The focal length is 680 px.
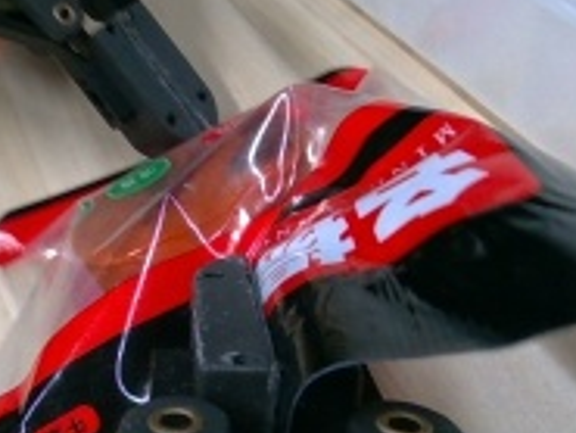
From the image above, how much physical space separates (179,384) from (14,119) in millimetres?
164

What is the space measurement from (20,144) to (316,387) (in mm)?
166

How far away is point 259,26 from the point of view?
226 mm

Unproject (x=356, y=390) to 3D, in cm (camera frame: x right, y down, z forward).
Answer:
(0.8, 2.0, 7.9)

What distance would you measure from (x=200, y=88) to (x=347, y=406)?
0.118m

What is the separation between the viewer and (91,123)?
0.692 feet

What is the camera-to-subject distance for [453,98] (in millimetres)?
194

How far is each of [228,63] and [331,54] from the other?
0.032 m

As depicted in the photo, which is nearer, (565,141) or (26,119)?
(565,141)

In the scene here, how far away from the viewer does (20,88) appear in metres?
0.227

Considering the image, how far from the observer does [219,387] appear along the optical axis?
0.074 metres

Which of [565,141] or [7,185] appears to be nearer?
[565,141]

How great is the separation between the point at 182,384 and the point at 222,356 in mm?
12

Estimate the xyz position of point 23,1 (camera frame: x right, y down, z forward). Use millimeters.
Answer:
(-62, -51, 154)

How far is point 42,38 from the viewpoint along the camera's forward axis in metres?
0.162

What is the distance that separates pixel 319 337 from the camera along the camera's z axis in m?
0.081

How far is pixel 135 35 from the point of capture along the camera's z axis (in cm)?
17.0

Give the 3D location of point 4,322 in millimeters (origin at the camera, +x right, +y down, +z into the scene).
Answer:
(-75, 28, 169)

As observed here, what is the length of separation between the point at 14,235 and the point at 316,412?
11.8 cm

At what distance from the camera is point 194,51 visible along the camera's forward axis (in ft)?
0.734
